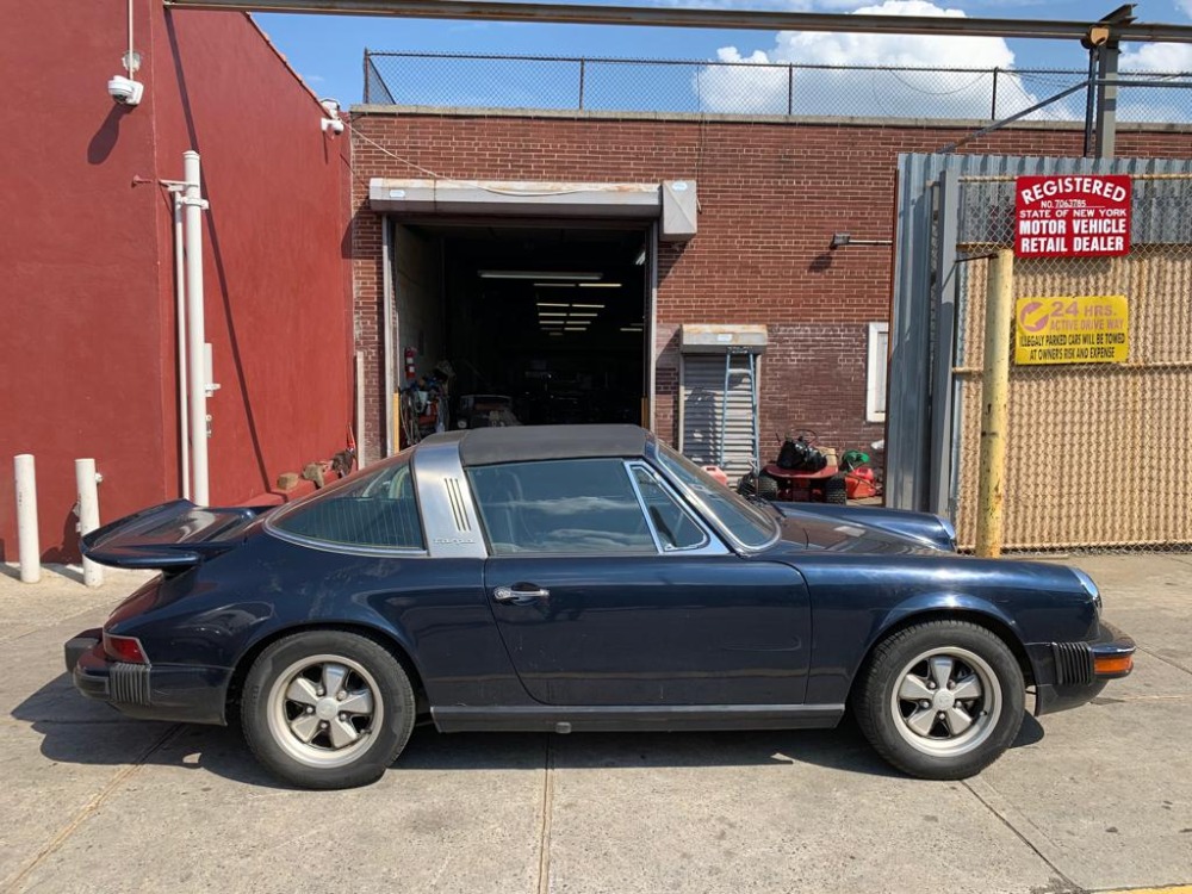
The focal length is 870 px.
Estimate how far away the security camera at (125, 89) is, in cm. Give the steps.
Opposite edges: (107, 85), (143, 96)
Physical span ≈ 28.4 cm
Apparent span = √((143 - 107)² + (96 - 85)²) = 38 px
Depth = focal length × physical span / apparent span = 870 × 28.4 / 38 = 650.2 cm
